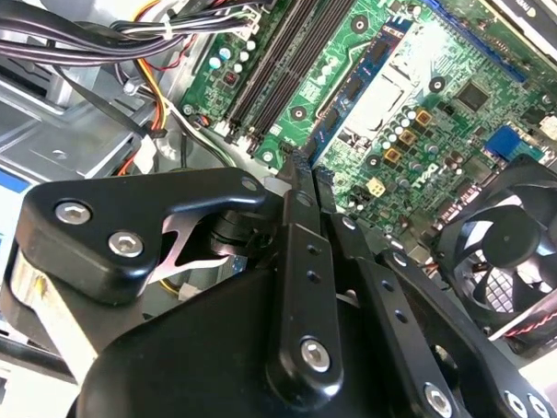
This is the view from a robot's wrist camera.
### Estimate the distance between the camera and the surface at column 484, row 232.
About 24.2 cm

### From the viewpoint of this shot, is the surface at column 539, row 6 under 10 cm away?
No

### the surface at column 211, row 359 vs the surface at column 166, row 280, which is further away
The surface at column 166, row 280

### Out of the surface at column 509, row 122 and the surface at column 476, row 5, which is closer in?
The surface at column 476, row 5

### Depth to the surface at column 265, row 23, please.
About 24.1 cm

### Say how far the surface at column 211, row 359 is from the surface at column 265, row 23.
About 23.3 cm

